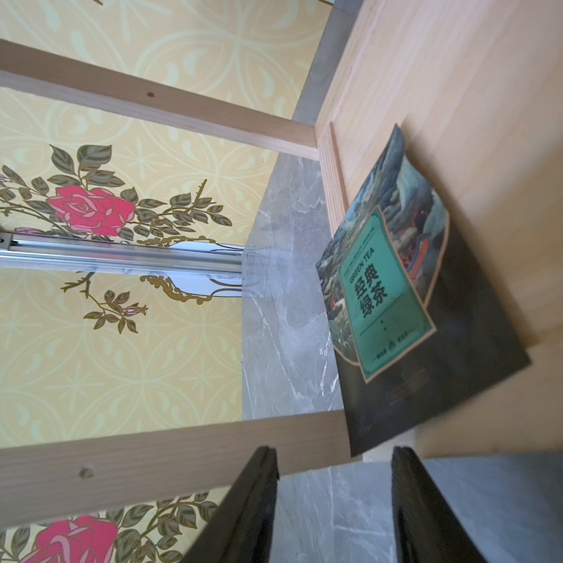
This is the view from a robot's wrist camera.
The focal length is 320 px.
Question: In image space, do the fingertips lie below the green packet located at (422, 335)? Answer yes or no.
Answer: Yes

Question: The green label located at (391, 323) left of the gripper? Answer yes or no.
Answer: No

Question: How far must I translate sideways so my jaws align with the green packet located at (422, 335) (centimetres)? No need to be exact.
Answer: 3 centimetres right

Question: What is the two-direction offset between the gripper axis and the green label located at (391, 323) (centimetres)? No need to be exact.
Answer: 2 centimetres right, then 3 centimetres up

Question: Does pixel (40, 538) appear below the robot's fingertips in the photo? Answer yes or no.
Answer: Yes

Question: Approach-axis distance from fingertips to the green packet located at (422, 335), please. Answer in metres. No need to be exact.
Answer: 0.02 metres

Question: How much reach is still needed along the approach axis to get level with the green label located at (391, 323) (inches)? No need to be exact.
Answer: 1 inch

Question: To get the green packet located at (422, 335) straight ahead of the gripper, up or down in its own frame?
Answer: Up

